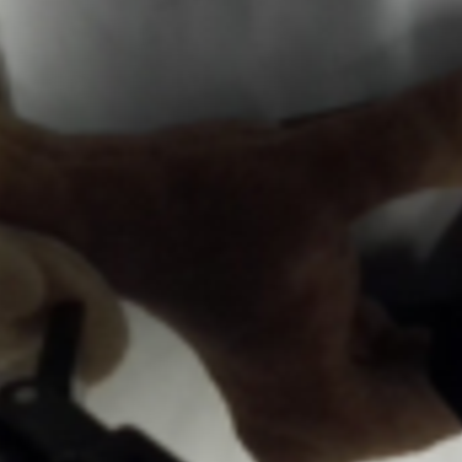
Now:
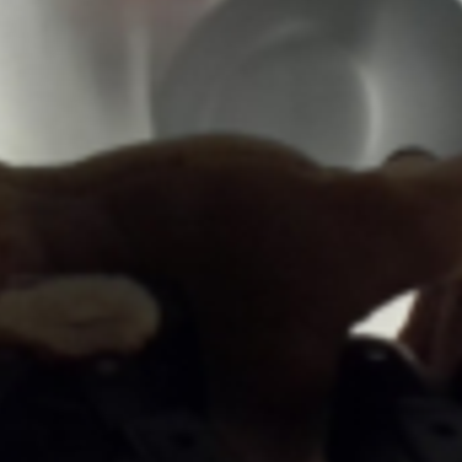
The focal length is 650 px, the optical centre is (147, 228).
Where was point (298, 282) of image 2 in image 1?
moved
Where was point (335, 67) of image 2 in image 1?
out of view
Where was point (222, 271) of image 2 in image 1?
moved
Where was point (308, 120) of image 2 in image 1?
out of view
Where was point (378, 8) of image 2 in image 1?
out of view
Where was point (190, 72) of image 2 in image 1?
out of view
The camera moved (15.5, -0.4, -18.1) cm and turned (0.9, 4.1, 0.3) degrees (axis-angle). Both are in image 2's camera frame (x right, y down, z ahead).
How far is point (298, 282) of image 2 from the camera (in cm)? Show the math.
Same point in image 1: it moved, so can't triangulate
Depth by eye ≈ 12.3 cm
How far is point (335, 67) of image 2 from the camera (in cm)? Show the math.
Same point in image 1: out of view, so can't triangulate
Depth by eye ≈ 36.5 cm
